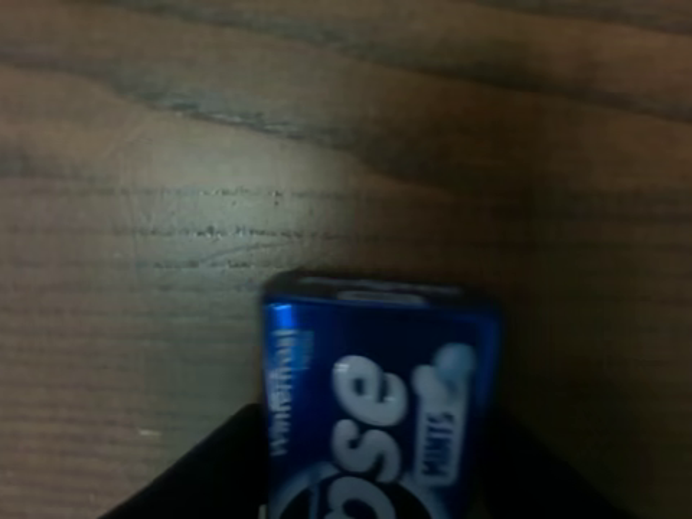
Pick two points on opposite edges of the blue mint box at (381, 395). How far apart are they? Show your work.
Real size ≈ 3.5 cm
Edge pixels: (265, 395), (490, 395)
Apparent size = 490 − 265 = 225 px
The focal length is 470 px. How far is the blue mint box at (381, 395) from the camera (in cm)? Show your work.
Distance from the camera = focal length × real size ÷ apparent size = 470 × 3.5 ÷ 225 = 7.3 cm
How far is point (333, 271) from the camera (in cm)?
9.0
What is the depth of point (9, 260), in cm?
8.9
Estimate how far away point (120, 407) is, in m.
0.09
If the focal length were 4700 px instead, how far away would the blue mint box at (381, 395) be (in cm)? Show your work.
Distance from the camera = focal length × real size ÷ apparent size = 4700 × 3.5 ÷ 225 = 73.1 cm
